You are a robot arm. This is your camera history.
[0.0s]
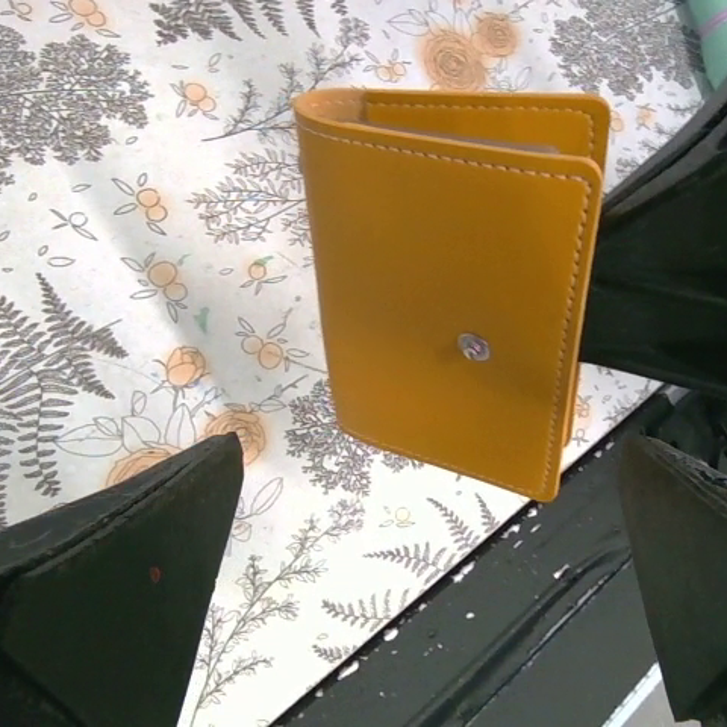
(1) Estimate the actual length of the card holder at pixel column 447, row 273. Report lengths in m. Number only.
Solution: 0.10
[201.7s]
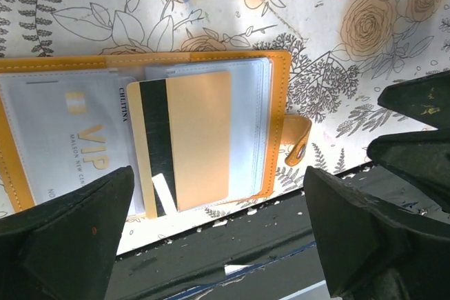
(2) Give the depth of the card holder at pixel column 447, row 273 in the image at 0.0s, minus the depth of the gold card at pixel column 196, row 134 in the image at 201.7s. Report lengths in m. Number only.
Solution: -0.03
